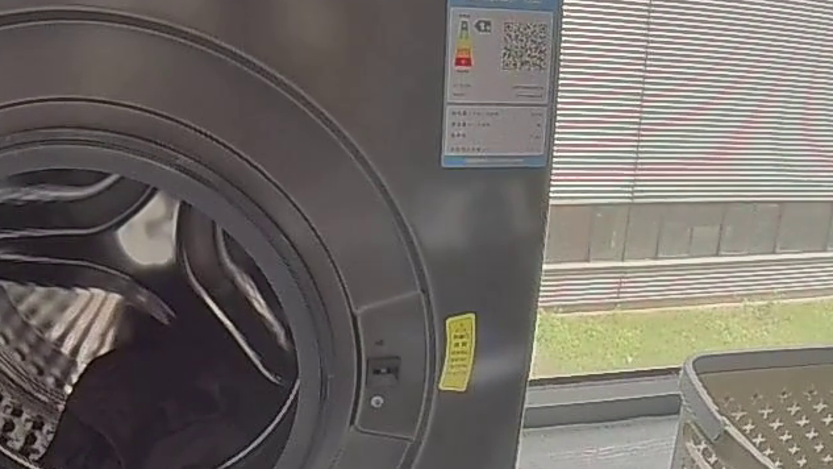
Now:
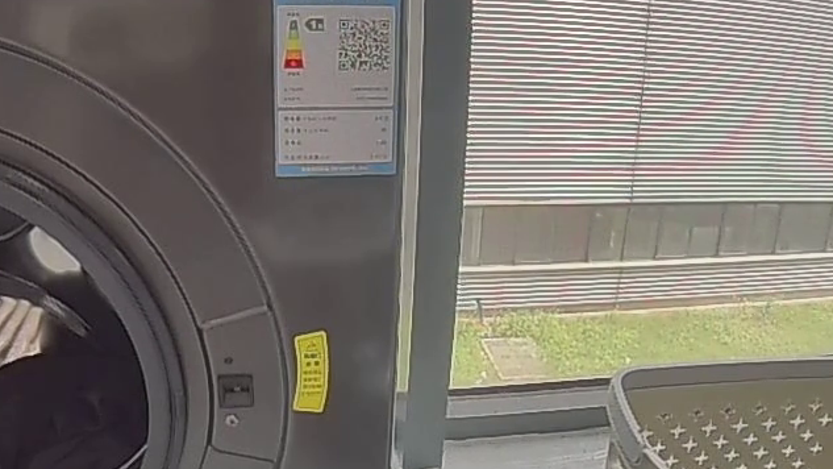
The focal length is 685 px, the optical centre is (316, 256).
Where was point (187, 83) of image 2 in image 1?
[363, 77]
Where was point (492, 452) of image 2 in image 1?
[547, 442]
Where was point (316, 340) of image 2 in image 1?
[465, 322]
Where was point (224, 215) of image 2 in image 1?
[387, 203]
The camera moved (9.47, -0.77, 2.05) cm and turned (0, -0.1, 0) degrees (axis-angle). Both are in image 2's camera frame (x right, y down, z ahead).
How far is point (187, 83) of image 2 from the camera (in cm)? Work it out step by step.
Same point in image 1: (363, 77)
Lens distortion: small
Corrected for the turn = (363, 77) rotated by (0, 0.1, 0) degrees = (364, 77)
Disparity in x = 364 - 187 = 177 px
Pixels from centre = 364 - 316 = 48 px
Depth = (focal length * move right - pixels from centre * move ahead) / disparity = (685 * 9.47 - 48 * 2.05) / 177 = (6486.95 - 98.4) / 177 = 6388.55 / 177 = 36.1 cm
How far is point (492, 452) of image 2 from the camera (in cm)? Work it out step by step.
Same point in image 1: (547, 442)
Lens distortion: too large to triangulate
Estimated depth ≈ 112.2 cm
